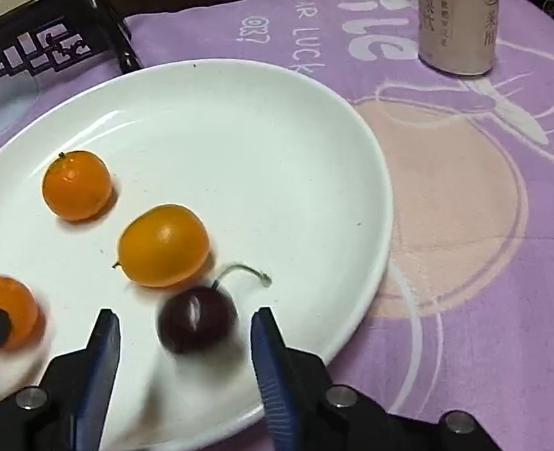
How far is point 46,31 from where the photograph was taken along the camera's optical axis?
1.053 feet

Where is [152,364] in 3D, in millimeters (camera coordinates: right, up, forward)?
(-51, -59, 160)

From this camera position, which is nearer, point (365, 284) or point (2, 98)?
point (365, 284)

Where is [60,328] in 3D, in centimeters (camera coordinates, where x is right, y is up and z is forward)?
(-10.4, -5.2, 17.4)

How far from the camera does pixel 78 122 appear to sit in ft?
0.854

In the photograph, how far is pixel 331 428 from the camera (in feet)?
0.252

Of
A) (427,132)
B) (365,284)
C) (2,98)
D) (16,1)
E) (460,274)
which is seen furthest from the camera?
(16,1)

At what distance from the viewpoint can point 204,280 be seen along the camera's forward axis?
0.186 meters

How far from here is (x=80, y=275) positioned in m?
0.195

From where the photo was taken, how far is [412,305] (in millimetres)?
171

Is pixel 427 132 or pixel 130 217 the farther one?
pixel 427 132

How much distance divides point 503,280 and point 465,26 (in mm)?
180

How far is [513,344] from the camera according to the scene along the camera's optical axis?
0.149 metres

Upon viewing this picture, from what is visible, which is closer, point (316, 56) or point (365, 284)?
point (365, 284)

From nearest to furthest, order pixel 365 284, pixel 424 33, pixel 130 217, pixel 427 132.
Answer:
pixel 365 284 < pixel 130 217 < pixel 427 132 < pixel 424 33

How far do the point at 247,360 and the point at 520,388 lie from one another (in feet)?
0.381

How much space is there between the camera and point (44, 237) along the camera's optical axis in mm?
215

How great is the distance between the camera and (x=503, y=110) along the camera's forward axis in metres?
0.245

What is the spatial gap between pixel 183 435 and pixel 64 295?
11.2cm

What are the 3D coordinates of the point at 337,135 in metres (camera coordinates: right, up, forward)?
(0.032, 0.046, 0.209)

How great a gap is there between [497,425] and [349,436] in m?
0.102

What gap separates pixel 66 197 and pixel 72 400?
0.155 m
